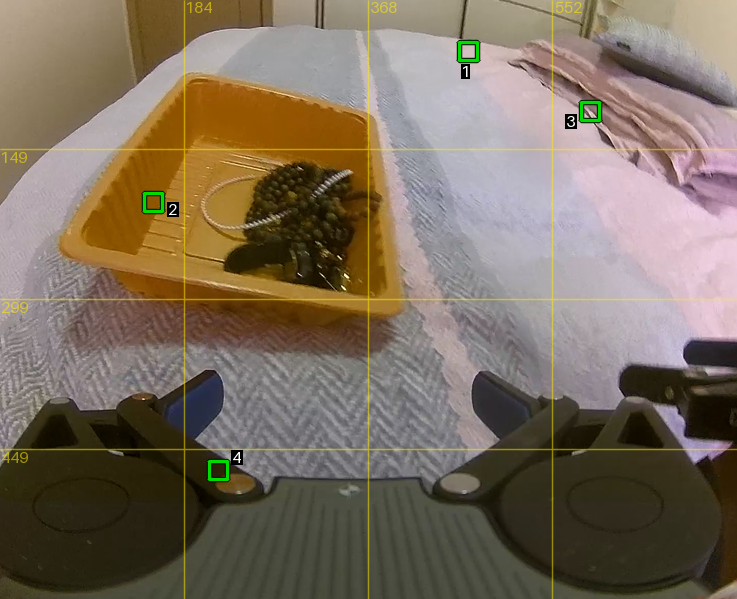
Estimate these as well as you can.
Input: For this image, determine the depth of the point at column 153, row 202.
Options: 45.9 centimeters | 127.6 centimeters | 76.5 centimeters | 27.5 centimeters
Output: 27.5 centimeters
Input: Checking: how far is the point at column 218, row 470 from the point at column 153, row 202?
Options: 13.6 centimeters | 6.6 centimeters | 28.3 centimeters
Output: 28.3 centimeters
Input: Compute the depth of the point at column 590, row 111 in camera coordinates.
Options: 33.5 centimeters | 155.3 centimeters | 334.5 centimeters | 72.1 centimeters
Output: 72.1 centimeters
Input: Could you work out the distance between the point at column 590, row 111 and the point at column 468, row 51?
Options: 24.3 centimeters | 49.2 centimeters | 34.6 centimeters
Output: 49.2 centimeters
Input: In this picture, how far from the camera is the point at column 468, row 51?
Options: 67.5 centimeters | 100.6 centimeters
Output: 100.6 centimeters
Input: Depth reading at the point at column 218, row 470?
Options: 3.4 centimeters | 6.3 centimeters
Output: 6.3 centimeters
